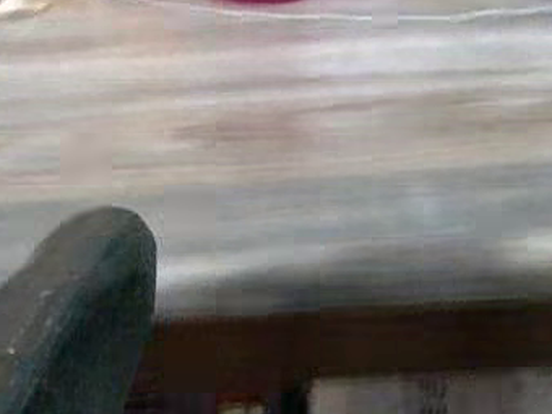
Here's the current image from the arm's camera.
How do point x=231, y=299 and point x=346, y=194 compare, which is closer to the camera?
point x=231, y=299
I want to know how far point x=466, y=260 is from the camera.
23.8 cm
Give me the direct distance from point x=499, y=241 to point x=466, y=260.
1.9 cm
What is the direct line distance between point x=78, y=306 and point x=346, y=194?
21.0 cm
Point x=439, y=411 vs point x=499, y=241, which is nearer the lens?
point x=499, y=241
